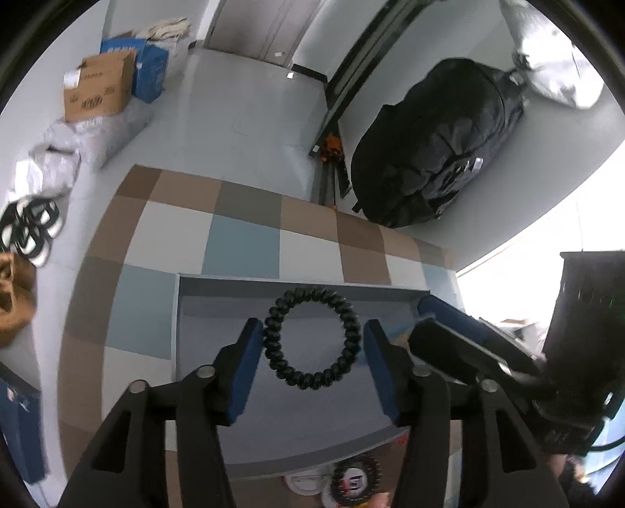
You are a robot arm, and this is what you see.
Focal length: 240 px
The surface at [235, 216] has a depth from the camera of 20 cm.
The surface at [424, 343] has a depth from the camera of 9 cm.
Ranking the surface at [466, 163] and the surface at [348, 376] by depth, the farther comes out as the surface at [466, 163].
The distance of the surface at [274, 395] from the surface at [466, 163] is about 44 cm.
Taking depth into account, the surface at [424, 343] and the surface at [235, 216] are 18 cm apart.
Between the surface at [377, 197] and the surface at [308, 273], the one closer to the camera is the surface at [308, 273].
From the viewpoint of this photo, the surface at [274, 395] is 15 cm away.
